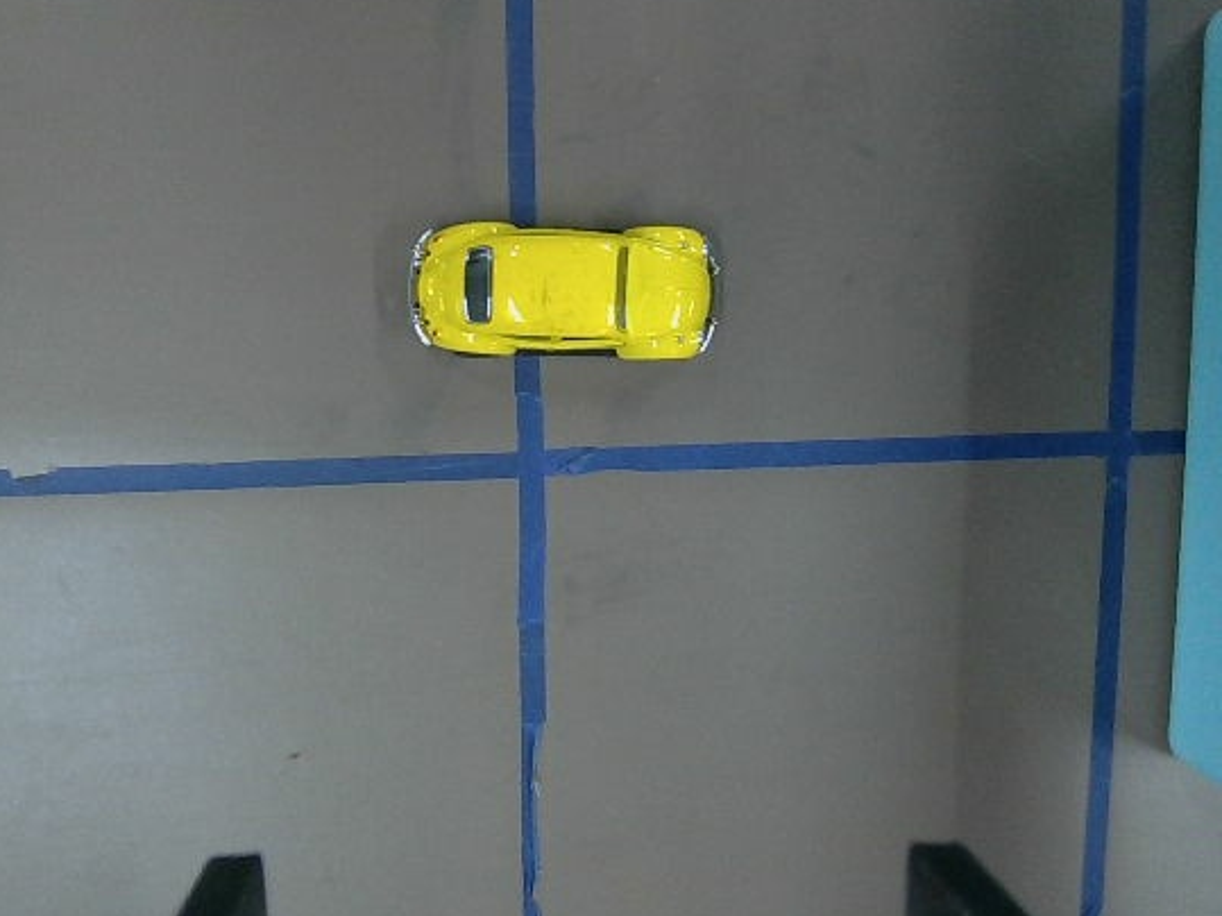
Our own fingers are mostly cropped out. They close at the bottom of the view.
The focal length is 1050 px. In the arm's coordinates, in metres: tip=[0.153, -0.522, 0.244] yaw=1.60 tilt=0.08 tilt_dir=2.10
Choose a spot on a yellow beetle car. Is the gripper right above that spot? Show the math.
Yellow beetle car: pixel (499, 289)
Where the gripper would land: (488, 608)
Error right in the picture ≈ 0.004 m
Error up in the picture ≈ 0.118 m
Picture right, in the arm's axes = (cos(yaw), sin(yaw)) = (cos(1.60), sin(1.60)) = (-0.029, 1.000)
Picture up, in the arm's axes = (-sin(yaw), cos(yaw)) = (-1.000, -0.029)
Move = error right × picture right + error up × picture up = 0.004 × (-0.029, 1.000) + 0.118 × (-1.000, -0.029) = (-0.118, 0.001) m
Goal = tip + move = (0.153, -0.522) + (-0.118, 0.001) = (0.035, -0.521) m
Length of the move = √((-0.118)² + 0.001²) = 0.118 m
Lined up (within 0.02 m)? 0.118 ≥ 0.02, so no
